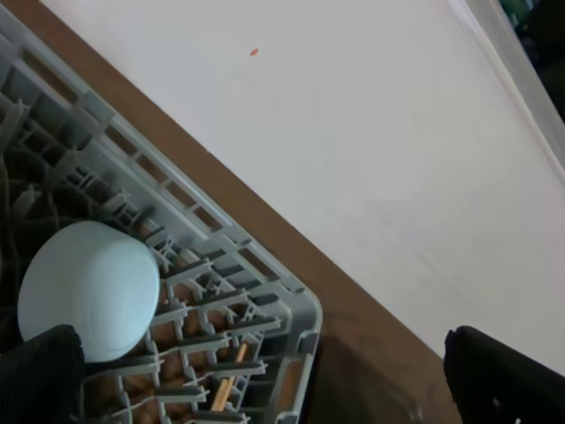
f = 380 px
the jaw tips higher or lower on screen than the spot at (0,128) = lower
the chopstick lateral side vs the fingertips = left
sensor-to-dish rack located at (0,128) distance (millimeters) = 342
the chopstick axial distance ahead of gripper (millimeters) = 235
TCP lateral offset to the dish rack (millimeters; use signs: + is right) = -235
